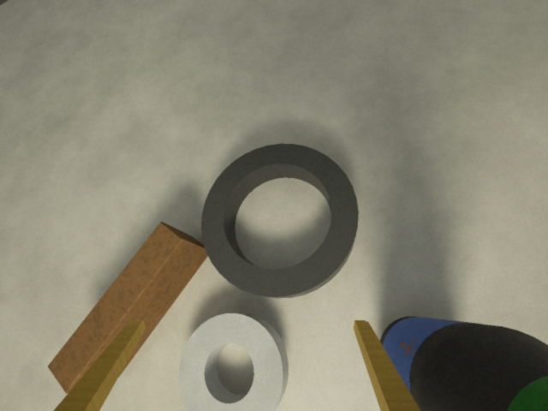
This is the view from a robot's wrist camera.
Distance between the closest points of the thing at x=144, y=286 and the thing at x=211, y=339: 3 cm
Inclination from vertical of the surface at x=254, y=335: 90 deg
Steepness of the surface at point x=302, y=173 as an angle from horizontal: 89 deg
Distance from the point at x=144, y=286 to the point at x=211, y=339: 5 cm
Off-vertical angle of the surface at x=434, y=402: 18 deg
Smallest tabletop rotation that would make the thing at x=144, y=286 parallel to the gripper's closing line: 54 deg
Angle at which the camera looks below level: 66 deg
